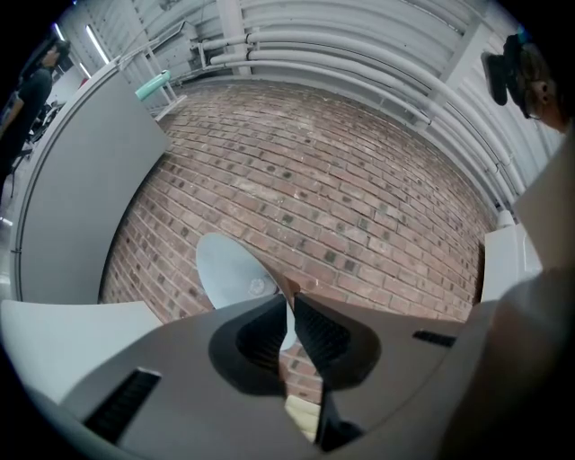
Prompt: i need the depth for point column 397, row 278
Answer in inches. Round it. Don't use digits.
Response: seventeen inches

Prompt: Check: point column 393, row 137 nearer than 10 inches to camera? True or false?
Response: false

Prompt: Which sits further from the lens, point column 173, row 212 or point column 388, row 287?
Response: point column 173, row 212

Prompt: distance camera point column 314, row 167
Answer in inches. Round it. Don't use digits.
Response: twenty-two inches

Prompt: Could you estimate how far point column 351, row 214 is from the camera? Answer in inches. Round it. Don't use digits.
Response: twenty inches

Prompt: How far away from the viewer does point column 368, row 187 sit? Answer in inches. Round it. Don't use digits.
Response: twenty-one inches

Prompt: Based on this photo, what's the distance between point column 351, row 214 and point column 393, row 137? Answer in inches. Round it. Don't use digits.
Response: twenty-eight inches

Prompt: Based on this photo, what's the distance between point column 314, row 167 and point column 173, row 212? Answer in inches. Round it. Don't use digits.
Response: twenty-six inches

